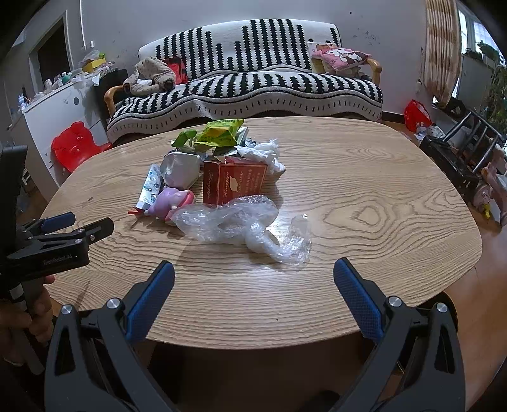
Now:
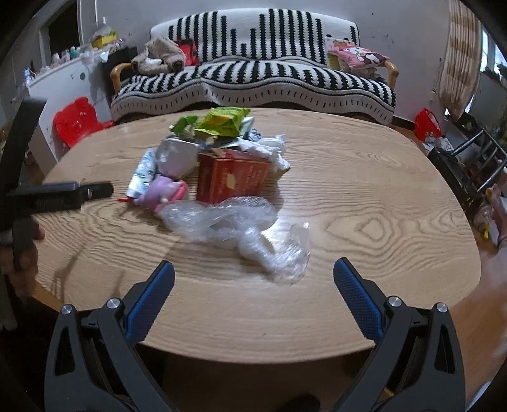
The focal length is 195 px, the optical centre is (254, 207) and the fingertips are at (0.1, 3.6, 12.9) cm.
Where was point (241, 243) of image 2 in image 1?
[247, 237]
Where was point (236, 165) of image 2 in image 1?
[236, 169]
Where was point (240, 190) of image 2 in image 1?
[242, 192]
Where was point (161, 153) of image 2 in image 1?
[166, 167]
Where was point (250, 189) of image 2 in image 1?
[251, 191]
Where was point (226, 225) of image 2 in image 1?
[232, 223]
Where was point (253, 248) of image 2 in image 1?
[259, 241]
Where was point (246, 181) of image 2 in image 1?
[246, 183]
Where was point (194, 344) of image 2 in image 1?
[211, 336]
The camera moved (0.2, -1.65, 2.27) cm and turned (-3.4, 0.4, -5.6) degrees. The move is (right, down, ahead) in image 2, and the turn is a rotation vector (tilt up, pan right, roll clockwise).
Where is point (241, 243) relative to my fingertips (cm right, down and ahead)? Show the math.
Same point in image 1: (247, 237)
Lens distortion: small
Without the rotation = (247, 237) rotated by (3.4, -0.4, 5.6) degrees = (243, 224)
Disparity in y = 224 − 243 = -19 px
Pixels from centre = 224 − 207 = 17 px
Depth = (focal length × move down − pixels from centre × move ahead) ÷ disparity = (195 × (-1.65) − 17 × 2.27) ÷ (-19) = (-321.75 − 38.59) ÷ (-19) = -360.34 ÷ (-19) = 19.0 cm
Right of the camera = (x − centre x) × depth ÷ focal length = (241 − 254) × 19.0 ÷ 195 = -1.3 cm
Down from the camera = (y − centre y) × depth ÷ focal length = (243 − 207) × 19.0 ÷ 195 = 3.5 cm
Offset = (right, down, depth) − fingertips = (-1.3, 3.5, 19.0) − (0.1, 3.6, 12.9) = (-1.4, -0.1, 6.1) cm
Is that point where the fingertips would close? no
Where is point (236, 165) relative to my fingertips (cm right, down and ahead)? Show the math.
Same point in image 1: (236, 169)
Lens distortion: small
Without the rotation = (236, 169) rotated by (3.4, -0.4, 5.6) degrees = (239, 155)
Disparity in y = 155 − 165 = -10 px
Pixels from centre = 155 − 207 = -52 px
Depth = (focal length × move down − pixels from centre × move ahead) ÷ disparity = (195 × (-1.65) − (-52) × 2.27) ÷ (-10) = (-321.75 − (-118.04)) ÷ (-10) = -203.71 ÷ (-10) = 20.4 cm
Right of the camera = (x − centre x) × depth ÷ focal length = (236 − 254) × 20.4 ÷ 195 = -1.9 cm
Down from the camera = (y − centre y) × depth ÷ focal length = (165 − 207) × 20.4 ÷ 195 = -4.4 cm
Offset = (right, down, depth) − fingertips = (-1.9, -4.4, 20.4) − (0.1, 3.6, 12.9) = (-2.0, -8.0, 7.5) cm
Is that point where the fingertips would close? no
